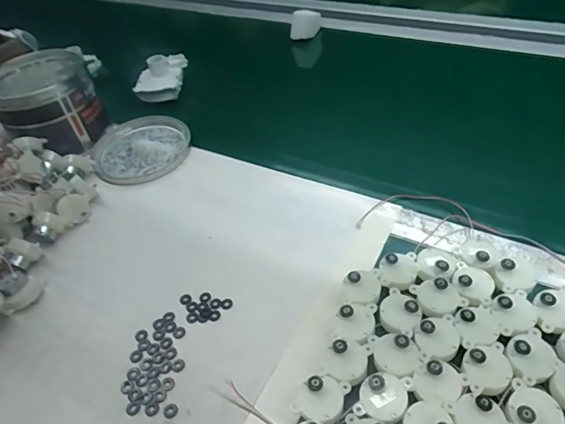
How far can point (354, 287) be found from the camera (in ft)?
1.17

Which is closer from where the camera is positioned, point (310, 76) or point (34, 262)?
point (34, 262)

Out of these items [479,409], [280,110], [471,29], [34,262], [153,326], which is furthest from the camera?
[280,110]

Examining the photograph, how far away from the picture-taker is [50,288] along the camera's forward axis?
421 mm

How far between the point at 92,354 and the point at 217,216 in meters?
0.18

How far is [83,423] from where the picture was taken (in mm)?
322

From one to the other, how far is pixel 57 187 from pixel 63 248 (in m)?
0.07

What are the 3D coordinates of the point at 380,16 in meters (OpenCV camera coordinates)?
(0.182, -0.364, 0.791)

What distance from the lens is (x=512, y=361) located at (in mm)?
302

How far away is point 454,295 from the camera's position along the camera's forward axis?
0.34 metres

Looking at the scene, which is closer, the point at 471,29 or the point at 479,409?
the point at 479,409

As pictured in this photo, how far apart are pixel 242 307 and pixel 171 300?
67 mm

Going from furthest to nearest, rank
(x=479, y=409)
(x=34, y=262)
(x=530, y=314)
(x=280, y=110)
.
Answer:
1. (x=280, y=110)
2. (x=34, y=262)
3. (x=530, y=314)
4. (x=479, y=409)

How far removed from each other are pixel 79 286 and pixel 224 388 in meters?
0.19

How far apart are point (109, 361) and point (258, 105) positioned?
59.3 cm

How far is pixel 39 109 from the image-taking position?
50.8cm

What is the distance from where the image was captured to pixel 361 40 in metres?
0.79

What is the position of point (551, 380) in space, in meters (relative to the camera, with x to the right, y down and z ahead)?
(0.183, 0.115, 0.290)

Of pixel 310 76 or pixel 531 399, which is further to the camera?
pixel 310 76

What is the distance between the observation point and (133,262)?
436mm

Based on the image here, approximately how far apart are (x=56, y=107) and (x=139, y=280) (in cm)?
25.4

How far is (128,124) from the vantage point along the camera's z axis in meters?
0.60

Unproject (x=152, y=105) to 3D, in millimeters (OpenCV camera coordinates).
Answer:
(-198, -162, 648)
